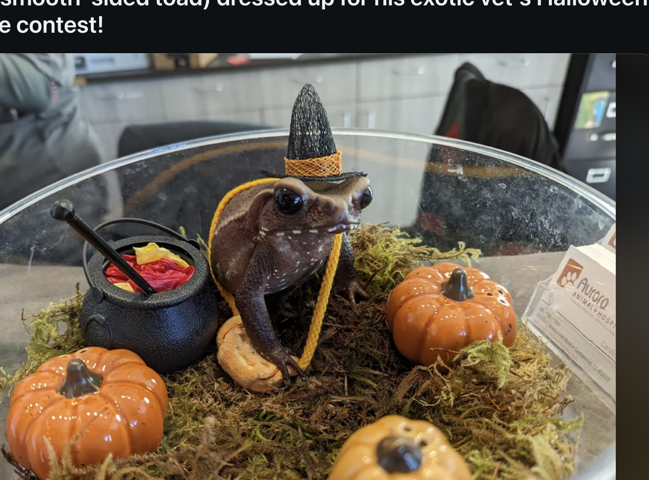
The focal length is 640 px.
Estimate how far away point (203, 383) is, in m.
0.326
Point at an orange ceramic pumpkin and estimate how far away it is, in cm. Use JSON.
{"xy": [448, 311], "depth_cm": 31.9}
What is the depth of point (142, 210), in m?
0.452
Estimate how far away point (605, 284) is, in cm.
31.4
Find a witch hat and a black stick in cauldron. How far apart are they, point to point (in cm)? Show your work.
Witch hat: at (312, 143), depth ≈ 30.4 cm
Black stick in cauldron: at (96, 241), depth ≈ 28.4 cm
Difference in the image plane ≈ 10.6 cm
Depth difference = 30.4 − 28.4 = 2.0 cm
Distance = √(difference in the image plane² + depth difference²) = √(10.6² + 2.0²) = 10.8 cm
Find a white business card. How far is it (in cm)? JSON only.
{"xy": [582, 312], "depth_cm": 32.3}
